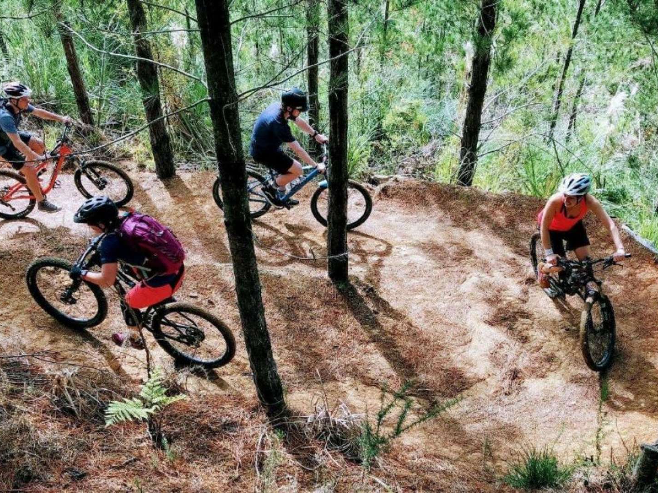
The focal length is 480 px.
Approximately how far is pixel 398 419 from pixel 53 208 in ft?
19.7

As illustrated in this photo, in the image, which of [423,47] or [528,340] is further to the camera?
[423,47]

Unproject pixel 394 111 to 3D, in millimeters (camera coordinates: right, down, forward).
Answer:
(1414, -2970, 10771)

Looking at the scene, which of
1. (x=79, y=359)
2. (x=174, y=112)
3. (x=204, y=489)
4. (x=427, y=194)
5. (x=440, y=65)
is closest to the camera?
(x=174, y=112)

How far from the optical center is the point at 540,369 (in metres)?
5.30

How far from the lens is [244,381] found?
15.4 feet

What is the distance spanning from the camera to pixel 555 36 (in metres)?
12.8

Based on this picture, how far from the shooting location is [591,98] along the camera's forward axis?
49.5 ft

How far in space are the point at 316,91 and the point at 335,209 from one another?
4184 millimetres

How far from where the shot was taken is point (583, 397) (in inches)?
196

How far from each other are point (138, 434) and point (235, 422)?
0.78m

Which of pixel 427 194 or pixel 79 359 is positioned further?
pixel 427 194

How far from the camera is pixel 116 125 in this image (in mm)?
10103

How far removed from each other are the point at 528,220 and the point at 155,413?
20.4ft

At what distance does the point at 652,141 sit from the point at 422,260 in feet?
28.5

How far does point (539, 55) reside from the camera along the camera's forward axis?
13.4 meters

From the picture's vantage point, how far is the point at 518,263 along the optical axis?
273 inches

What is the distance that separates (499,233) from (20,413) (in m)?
6.53

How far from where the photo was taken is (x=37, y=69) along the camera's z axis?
9.96 metres

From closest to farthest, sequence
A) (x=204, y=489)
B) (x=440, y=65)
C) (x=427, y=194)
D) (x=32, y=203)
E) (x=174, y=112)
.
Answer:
(x=174, y=112), (x=204, y=489), (x=32, y=203), (x=427, y=194), (x=440, y=65)

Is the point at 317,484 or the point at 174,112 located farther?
the point at 317,484

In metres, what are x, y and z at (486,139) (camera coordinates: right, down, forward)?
(3.31, -2.25, 10.55)

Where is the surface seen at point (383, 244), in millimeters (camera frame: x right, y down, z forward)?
(791, -30, 7302)
